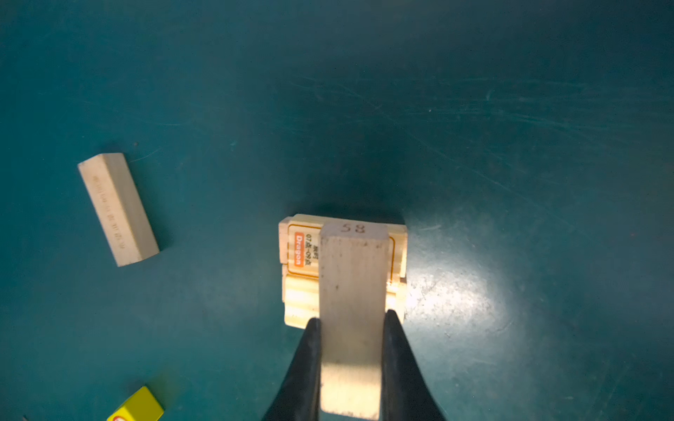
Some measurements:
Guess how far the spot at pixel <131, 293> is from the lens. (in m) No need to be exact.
0.20

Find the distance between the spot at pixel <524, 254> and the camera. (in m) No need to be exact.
0.13

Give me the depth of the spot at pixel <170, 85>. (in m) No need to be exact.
0.16

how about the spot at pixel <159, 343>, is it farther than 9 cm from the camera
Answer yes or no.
yes

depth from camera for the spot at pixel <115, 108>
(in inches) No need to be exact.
7

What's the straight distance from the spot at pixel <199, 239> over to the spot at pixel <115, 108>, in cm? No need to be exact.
11

